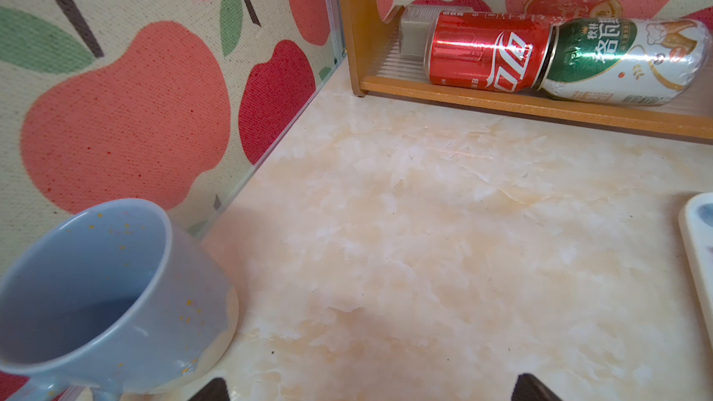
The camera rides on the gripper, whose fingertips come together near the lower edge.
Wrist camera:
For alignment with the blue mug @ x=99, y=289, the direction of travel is left.
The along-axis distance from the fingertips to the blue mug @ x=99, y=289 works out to 0.086 metres.
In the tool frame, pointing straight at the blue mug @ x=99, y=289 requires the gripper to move down.
